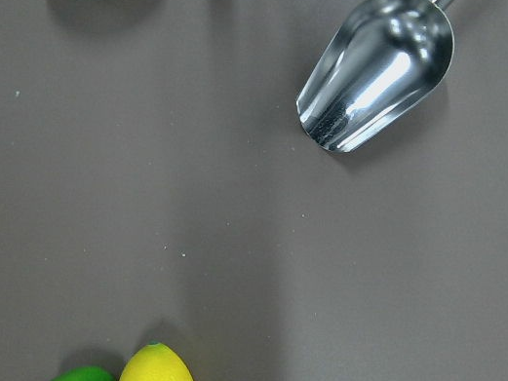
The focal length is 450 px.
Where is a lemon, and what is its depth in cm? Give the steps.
Location: (156, 379)
Edge pixels: (122, 374), (190, 374)
Size in pixels = 190 - 122 = 68 px
Physical size ≈ 5.6 cm
Depth = focal length * physical size / size in pixels = 450 * 5.6 / 68 = 37.1 cm
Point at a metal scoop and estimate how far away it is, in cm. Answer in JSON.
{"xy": [387, 56], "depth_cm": 40.0}
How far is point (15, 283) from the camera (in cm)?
44.9
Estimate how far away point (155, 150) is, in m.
0.446
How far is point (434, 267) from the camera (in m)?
0.396
